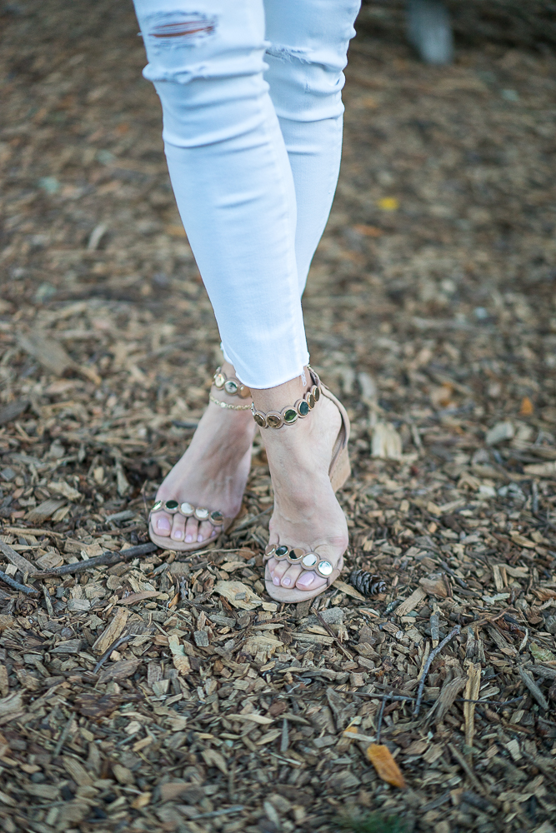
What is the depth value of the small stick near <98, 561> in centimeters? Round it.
100 cm
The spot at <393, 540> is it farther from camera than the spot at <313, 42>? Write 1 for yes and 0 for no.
1
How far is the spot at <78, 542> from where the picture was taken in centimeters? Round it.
102 cm
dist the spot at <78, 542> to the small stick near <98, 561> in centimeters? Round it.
4 cm
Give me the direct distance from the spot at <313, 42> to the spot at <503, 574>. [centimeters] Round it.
59 cm
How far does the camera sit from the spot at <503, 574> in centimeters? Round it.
104 cm
